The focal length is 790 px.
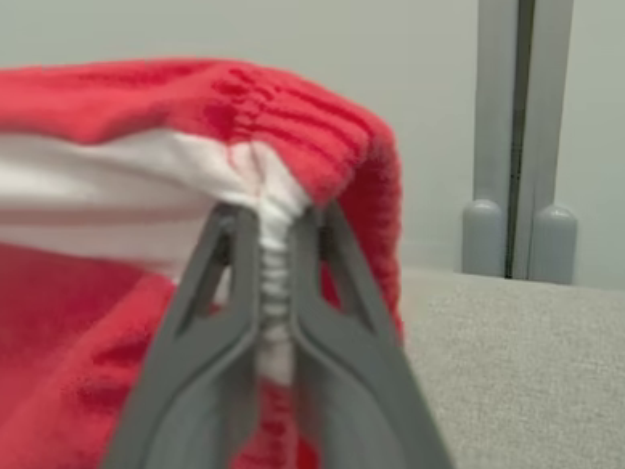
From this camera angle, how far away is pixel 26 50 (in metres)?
0.86

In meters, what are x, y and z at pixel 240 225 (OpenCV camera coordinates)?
(-0.009, -0.001, 0.099)

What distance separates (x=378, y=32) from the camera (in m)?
0.77

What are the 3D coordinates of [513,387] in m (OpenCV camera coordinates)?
(0.090, 0.068, 0.374)

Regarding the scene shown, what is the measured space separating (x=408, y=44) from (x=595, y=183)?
0.721ft

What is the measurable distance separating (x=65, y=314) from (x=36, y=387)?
0.01 m

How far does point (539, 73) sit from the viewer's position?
742mm

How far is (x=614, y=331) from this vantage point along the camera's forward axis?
421 mm

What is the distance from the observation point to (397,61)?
30.45 inches

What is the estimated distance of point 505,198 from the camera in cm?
81.6

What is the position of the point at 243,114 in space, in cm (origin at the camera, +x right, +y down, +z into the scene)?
(-1.0, -1.7, 11.0)

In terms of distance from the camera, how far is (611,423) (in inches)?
13.89

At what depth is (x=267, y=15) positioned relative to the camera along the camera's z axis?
0.79 m

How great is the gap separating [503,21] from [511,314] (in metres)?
0.39

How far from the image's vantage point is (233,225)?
0.10 meters
